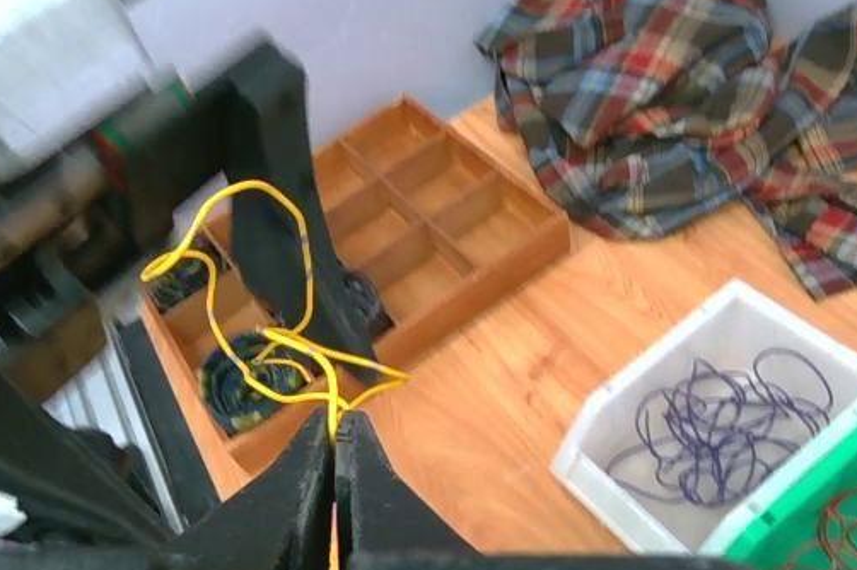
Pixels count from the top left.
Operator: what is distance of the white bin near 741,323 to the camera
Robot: Close to 51.0 cm.
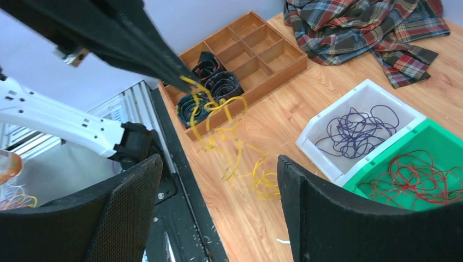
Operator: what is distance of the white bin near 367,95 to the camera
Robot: Close to 45.7 cm.
